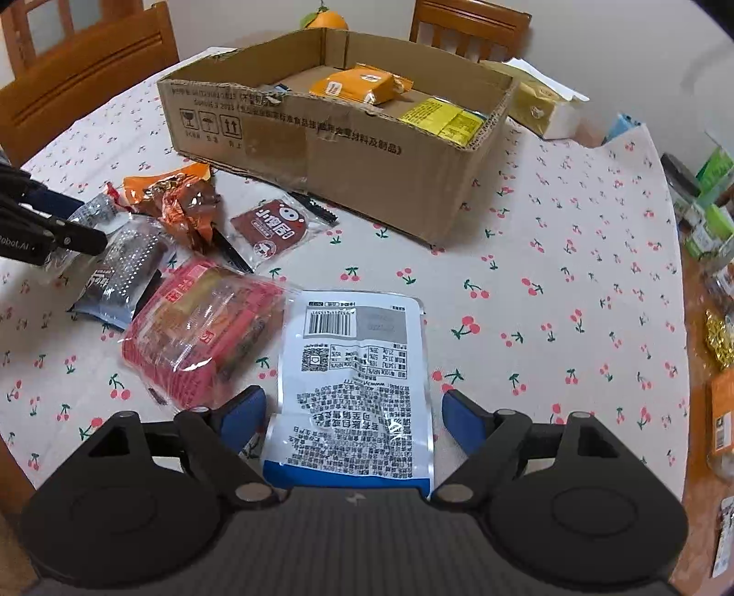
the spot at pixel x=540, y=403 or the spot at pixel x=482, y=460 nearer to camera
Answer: the spot at pixel x=482, y=460
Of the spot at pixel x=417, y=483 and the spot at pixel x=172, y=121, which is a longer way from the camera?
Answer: the spot at pixel x=172, y=121
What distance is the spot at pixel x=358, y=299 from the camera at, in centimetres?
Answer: 19.0 cm
